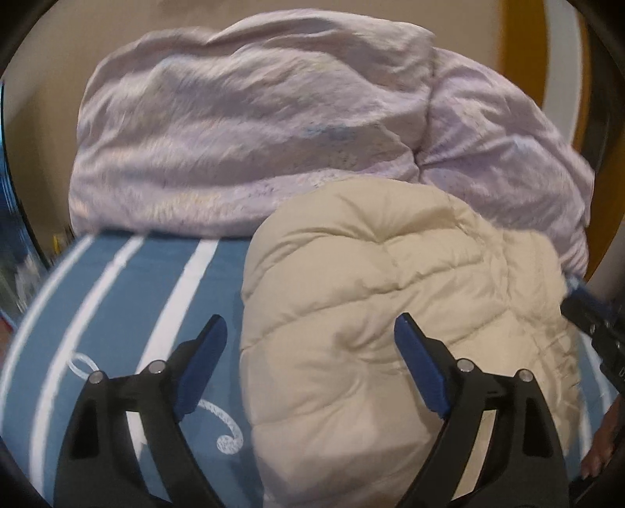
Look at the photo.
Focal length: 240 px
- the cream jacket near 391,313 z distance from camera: 0.128m.
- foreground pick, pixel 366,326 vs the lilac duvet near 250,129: Pixel 366,326.
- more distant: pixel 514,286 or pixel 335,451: Pixel 514,286.
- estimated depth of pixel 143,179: 0.275m.
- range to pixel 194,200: 0.295m.
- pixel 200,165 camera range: 0.277m.
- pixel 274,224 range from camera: 0.179m.
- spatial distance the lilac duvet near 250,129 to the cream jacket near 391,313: 0.263m.
